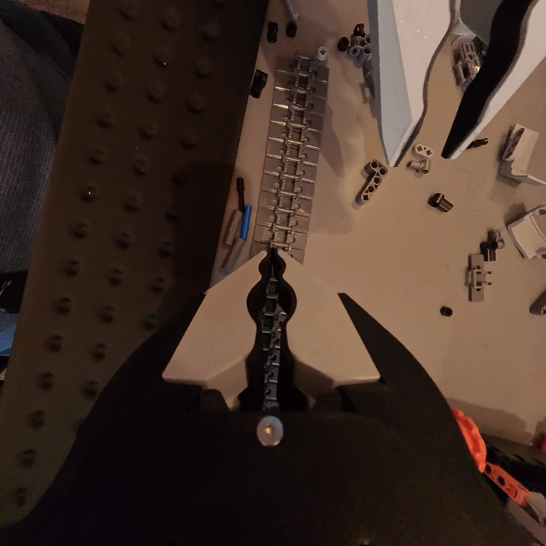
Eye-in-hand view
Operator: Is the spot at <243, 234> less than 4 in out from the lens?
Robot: no
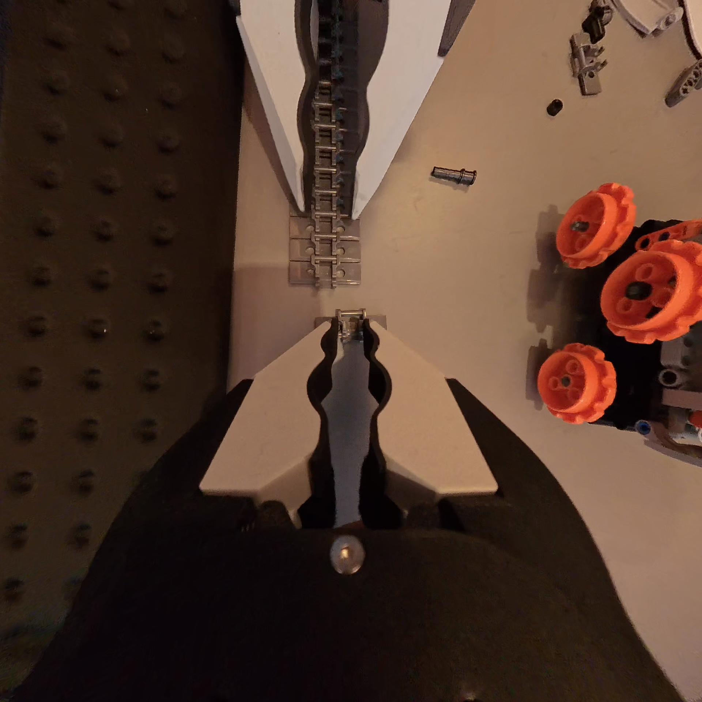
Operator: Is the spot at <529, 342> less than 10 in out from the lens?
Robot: yes
